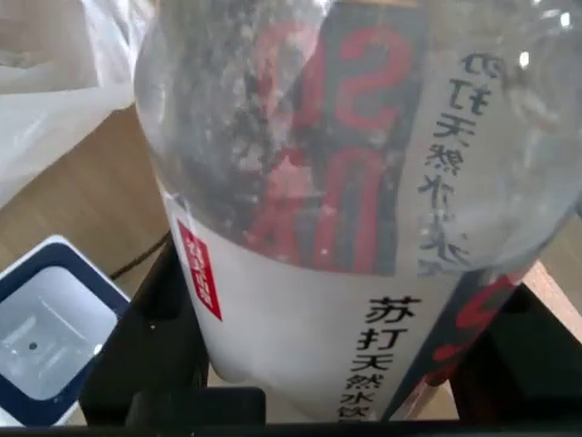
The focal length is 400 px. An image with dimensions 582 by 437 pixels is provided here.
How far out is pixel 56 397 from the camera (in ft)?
0.801

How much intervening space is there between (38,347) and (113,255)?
11.7 centimetres

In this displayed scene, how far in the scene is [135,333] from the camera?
0.251 ft

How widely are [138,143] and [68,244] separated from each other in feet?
0.544

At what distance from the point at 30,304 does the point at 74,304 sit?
26 millimetres

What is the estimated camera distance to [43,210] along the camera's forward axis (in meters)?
0.325

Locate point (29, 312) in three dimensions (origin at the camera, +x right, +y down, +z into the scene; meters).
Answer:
(-0.168, 0.060, 0.248)

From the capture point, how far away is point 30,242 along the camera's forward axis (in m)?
0.313

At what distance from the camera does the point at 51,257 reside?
0.266 m

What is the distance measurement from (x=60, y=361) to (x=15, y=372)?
0.024m

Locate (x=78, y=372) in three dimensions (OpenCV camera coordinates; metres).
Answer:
(-0.140, 0.101, 0.255)

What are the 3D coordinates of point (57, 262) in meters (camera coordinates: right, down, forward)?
(-0.162, 0.031, 0.268)

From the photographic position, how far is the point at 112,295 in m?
0.285

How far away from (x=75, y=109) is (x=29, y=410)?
0.196 meters

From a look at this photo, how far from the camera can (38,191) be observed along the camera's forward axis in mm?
329

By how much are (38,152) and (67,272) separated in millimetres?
87

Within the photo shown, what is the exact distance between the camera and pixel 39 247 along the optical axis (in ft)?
0.866

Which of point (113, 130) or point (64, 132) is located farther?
point (113, 130)

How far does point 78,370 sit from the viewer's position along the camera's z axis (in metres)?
0.255
